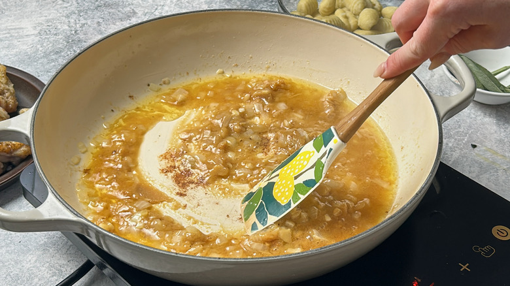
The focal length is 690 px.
what depth is the lemon print spatula near (x=308, y=164) at
I need it in cm.
Answer:
53.0 cm
